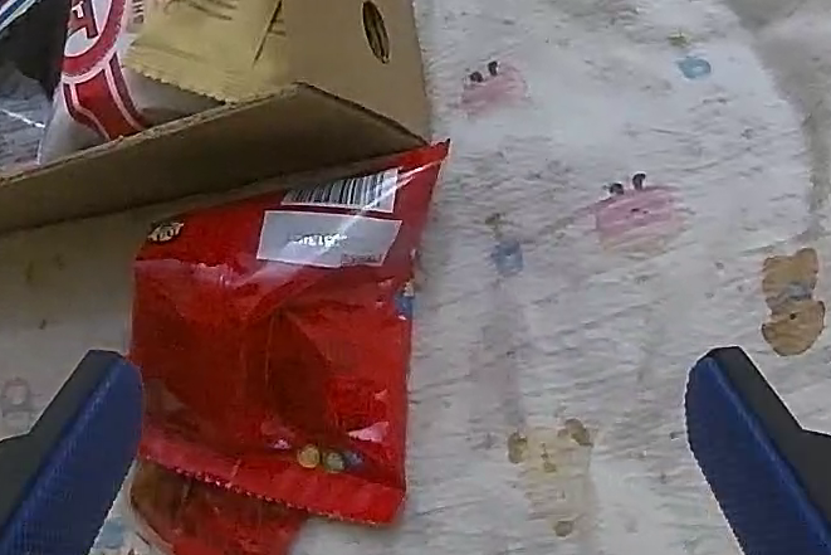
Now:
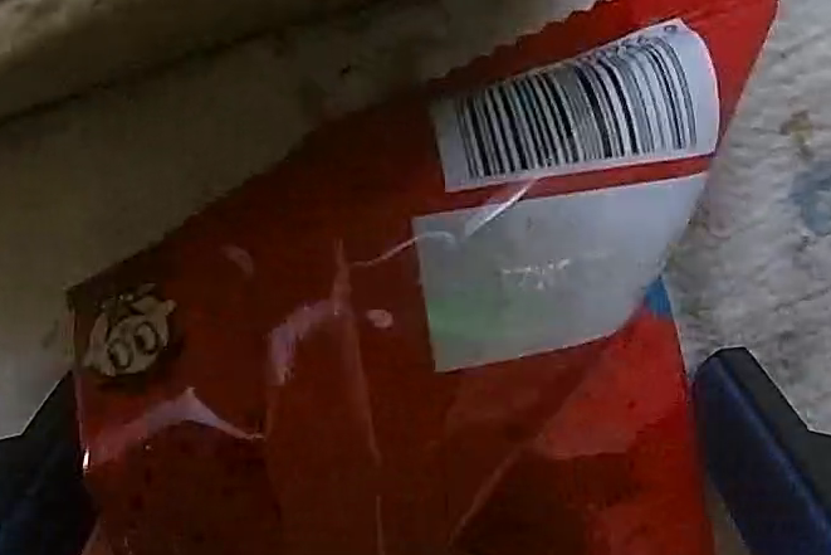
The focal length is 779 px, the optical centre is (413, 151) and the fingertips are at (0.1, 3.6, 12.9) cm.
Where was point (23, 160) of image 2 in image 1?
[148, 221]
